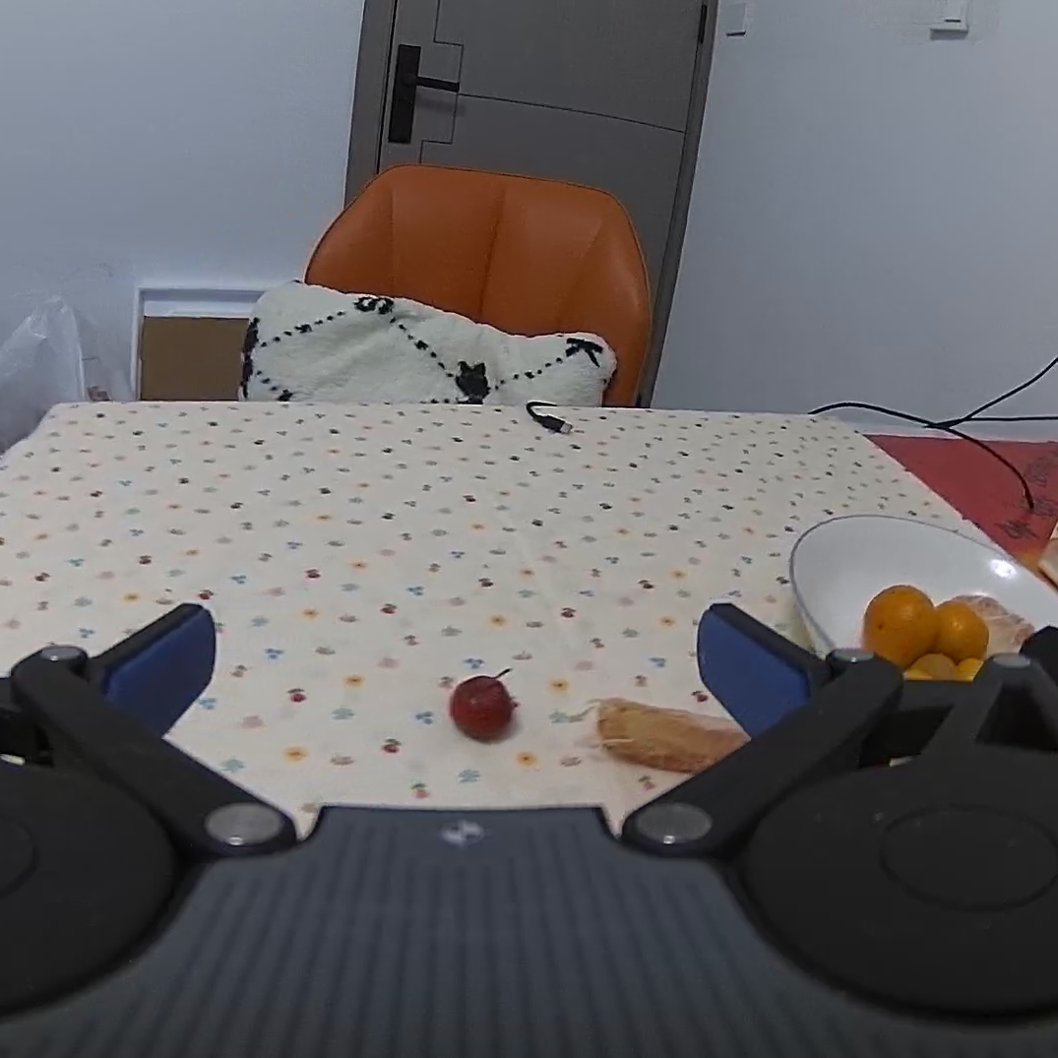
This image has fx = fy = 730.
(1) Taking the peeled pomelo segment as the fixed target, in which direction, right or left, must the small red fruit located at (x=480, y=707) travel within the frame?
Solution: Right.
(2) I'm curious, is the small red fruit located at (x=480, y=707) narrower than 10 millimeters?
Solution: Nope.
